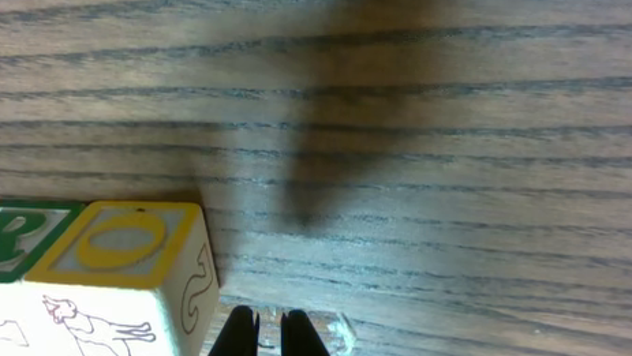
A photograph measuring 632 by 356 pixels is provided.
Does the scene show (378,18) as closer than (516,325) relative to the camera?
Yes

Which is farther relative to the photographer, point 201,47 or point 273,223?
point 273,223

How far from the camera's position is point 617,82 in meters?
0.08

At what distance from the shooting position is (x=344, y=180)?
10.0 centimetres

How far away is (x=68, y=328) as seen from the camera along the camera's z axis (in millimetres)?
89

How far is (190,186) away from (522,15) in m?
0.08

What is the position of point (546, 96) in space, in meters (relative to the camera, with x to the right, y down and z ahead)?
(0.043, -0.016, 0.086)

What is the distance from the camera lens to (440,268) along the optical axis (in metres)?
0.11

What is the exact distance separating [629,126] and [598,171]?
10 mm

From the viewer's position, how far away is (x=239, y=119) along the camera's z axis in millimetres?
95

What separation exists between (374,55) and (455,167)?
0.03 metres

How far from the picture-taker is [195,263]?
0.10 meters

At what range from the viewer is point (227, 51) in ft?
0.29

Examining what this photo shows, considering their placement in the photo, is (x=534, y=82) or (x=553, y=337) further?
(x=553, y=337)

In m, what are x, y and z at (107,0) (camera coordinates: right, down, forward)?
(-0.041, -0.035, 0.084)

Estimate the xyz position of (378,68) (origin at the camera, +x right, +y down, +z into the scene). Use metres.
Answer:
(0.012, -0.021, 0.087)

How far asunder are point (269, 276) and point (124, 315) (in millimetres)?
40

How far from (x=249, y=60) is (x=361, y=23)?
23 mm

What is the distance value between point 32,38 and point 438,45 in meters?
0.08

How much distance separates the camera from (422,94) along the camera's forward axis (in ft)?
0.29

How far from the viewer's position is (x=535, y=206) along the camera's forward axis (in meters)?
0.10
